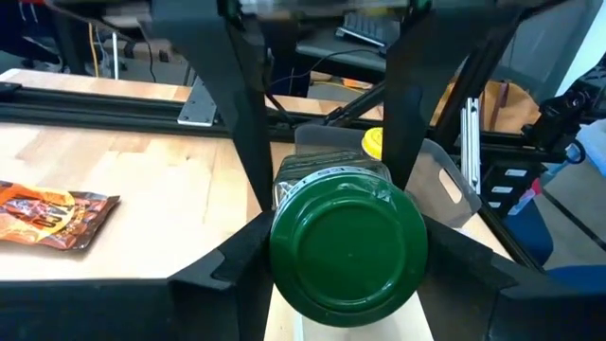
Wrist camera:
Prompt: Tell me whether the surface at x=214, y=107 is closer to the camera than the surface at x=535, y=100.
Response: Yes

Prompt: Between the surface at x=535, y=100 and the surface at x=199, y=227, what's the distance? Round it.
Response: 125 cm

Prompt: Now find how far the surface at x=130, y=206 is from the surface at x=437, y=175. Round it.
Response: 38 cm

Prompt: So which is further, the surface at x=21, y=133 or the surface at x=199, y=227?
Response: The surface at x=21, y=133

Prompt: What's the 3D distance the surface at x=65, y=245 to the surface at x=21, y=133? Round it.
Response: 24 cm

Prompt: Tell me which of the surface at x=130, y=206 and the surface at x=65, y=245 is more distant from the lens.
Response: The surface at x=130, y=206

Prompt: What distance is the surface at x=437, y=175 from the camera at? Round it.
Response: 40 cm

